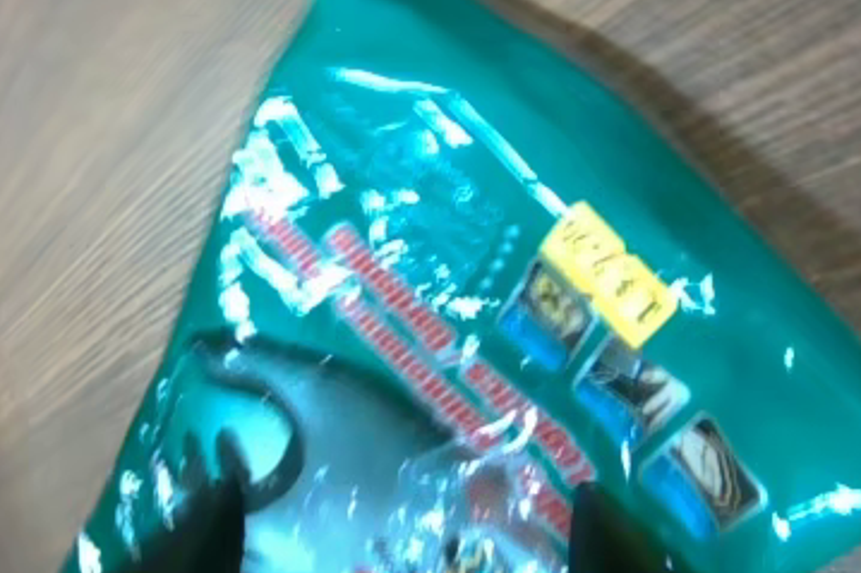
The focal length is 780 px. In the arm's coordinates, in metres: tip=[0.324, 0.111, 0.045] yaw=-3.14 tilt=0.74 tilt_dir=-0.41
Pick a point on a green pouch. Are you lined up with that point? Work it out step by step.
Green pouch: pixel (495, 320)
Spot straight below the gripper: (581, 411)
Error right in the image ≈ -0.017 m
Error up in the image ≈ 0.012 m
Image right, in the arm's axes = (cos(yaw), sin(yaw)) = (cos(-3.14), sin(-3.14)) = (-1.000, -0.002)
Image up, in the arm's axes = (-sin(yaw), cos(yaw)) = (0.002, -1.000)
Move = error right × image right + error up × image up = -0.017 × (-1.000, -0.002) + 0.012 × (0.002, -1.000) = (0.017, -0.012) m
New position = tip + move = (0.324, 0.111) + (0.017, -0.012) = (0.341, 0.099) m
Length of the move = √(0.017² + (-0.012)²) = 0.021 m
Lined up (within 0.02 m)? 0.021 ≥ 0.02, so no
